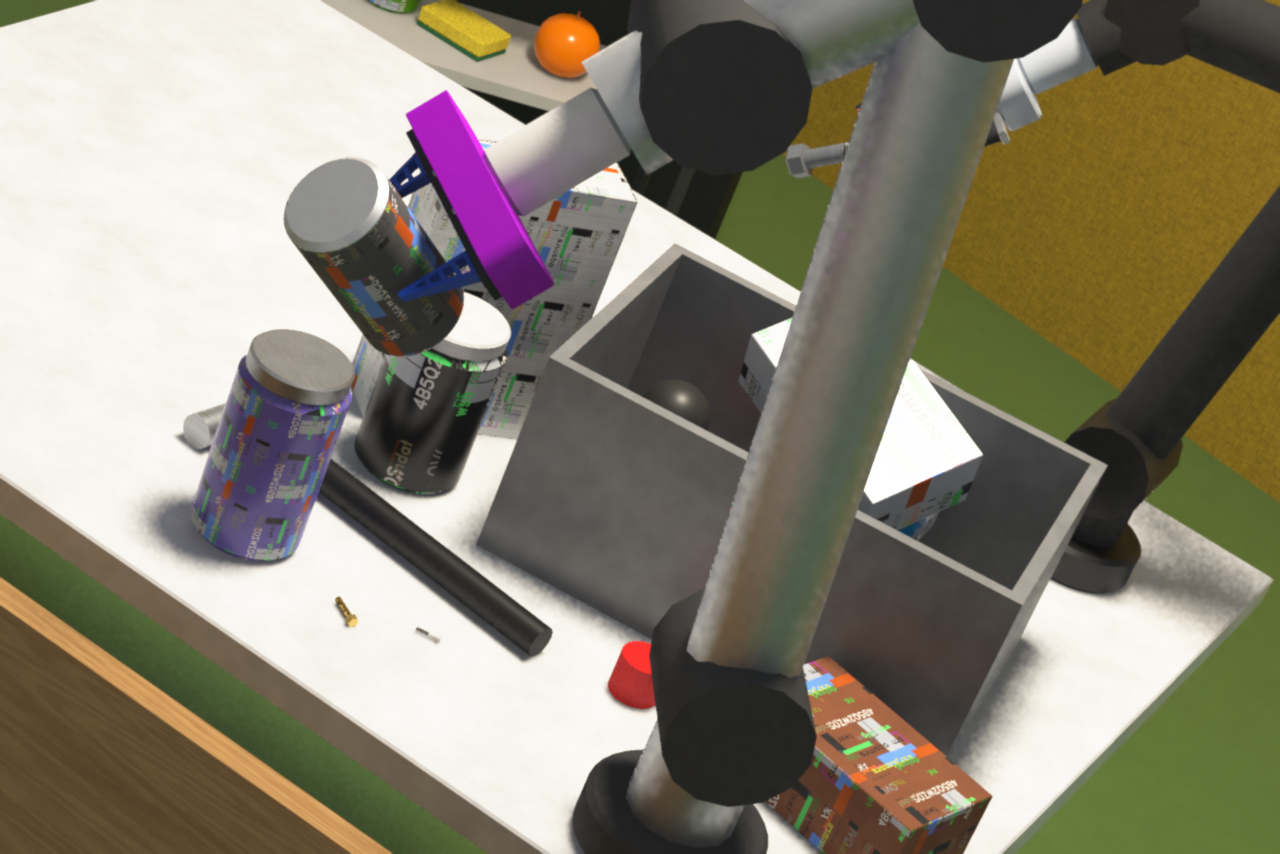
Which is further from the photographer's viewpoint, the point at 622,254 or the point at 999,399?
the point at 999,399

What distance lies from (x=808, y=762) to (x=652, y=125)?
1.480 ft

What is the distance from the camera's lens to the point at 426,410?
2.344 metres

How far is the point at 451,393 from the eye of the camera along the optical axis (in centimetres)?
233.7

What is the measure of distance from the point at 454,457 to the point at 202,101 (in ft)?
1.918

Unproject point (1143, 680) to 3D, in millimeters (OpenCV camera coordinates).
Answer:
(401, 202, 2530)

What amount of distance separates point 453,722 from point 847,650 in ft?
0.989

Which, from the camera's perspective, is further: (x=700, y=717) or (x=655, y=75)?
(x=700, y=717)

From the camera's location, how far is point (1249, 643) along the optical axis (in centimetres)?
457.9

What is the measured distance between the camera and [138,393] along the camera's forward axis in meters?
2.372

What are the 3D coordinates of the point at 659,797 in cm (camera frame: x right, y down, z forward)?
(1.3, 24.1, 206.8)

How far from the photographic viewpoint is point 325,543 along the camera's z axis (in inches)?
90.21

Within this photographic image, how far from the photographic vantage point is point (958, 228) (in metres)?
5.260

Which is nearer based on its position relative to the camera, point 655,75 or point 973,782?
point 655,75

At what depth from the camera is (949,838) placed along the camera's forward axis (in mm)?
2187

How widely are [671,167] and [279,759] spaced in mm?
1402

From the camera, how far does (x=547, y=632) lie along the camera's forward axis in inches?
88.80
